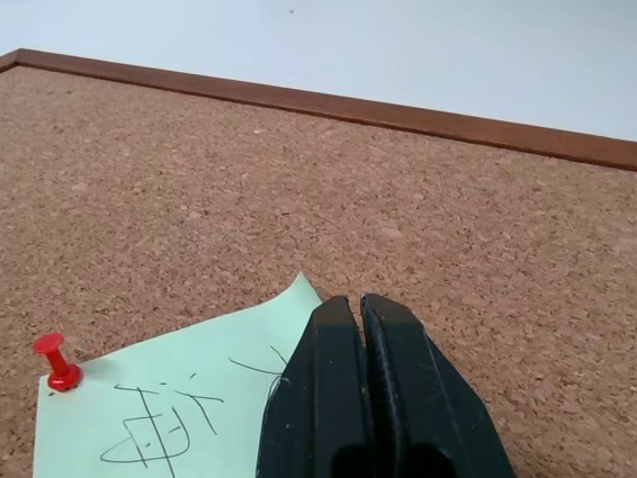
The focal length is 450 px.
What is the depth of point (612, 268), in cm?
12.4
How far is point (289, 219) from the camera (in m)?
0.148
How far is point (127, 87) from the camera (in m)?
0.236
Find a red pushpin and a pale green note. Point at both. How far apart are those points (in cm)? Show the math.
Red pushpin: pixel (64, 377), depth ≈ 10.8 cm
Pale green note: pixel (202, 377), depth ≈ 10.8 cm
Gap in the image plane ≈ 3.4 cm
Depth gap = 10.8 − 10.8 = 0.0 cm
Total distance = √(gap in the image plane² + depth gap²) = √(3.4² + 0.0²) = 3.4 cm
